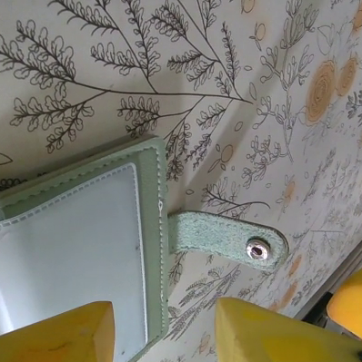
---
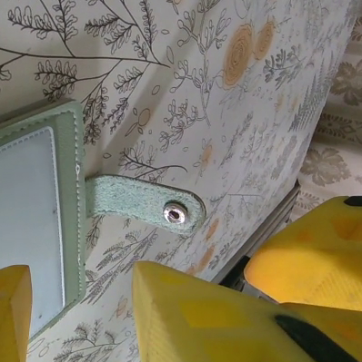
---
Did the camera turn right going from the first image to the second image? Yes.
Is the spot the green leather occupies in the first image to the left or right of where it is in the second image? Right.
